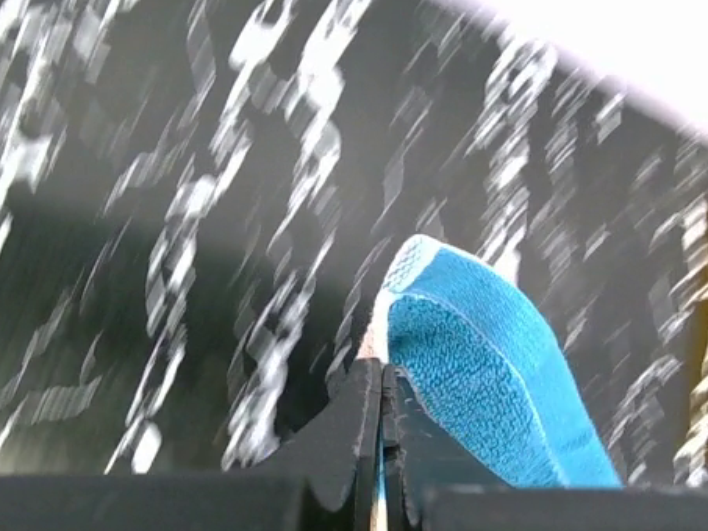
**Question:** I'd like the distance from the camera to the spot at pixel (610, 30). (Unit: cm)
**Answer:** The camera is 42.4 centimetres from the spot at pixel (610, 30).

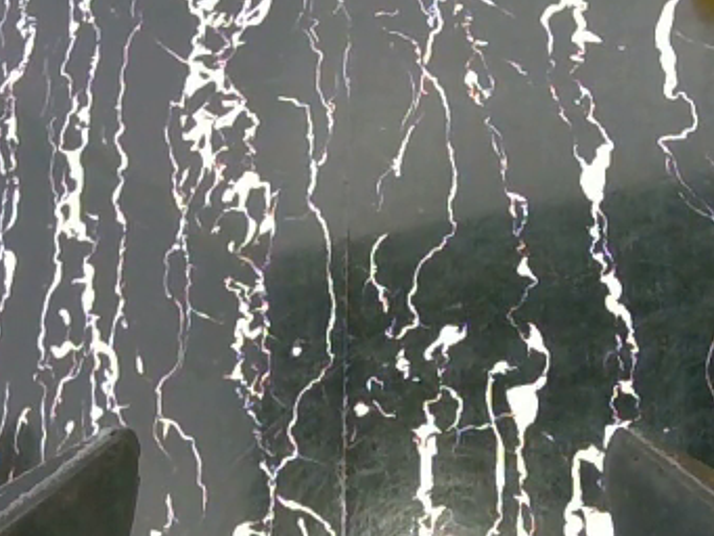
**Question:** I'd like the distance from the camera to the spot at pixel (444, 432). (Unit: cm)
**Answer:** The camera is 37.3 centimetres from the spot at pixel (444, 432).

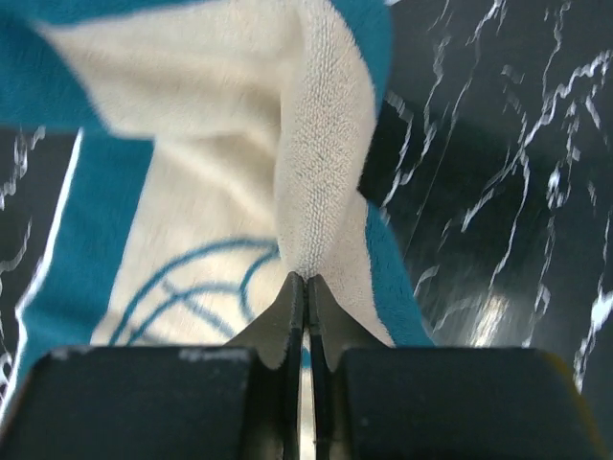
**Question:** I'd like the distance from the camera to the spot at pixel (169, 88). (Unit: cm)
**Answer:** The camera is 21.1 centimetres from the spot at pixel (169, 88).

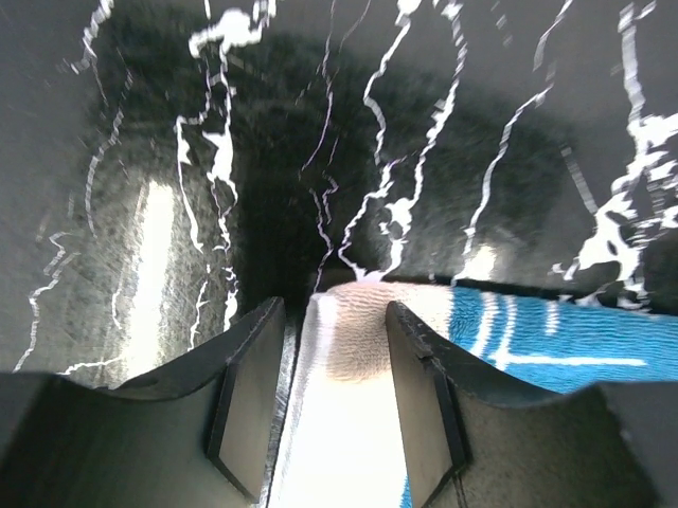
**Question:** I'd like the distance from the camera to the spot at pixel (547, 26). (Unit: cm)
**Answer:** The camera is 14.2 centimetres from the spot at pixel (547, 26).

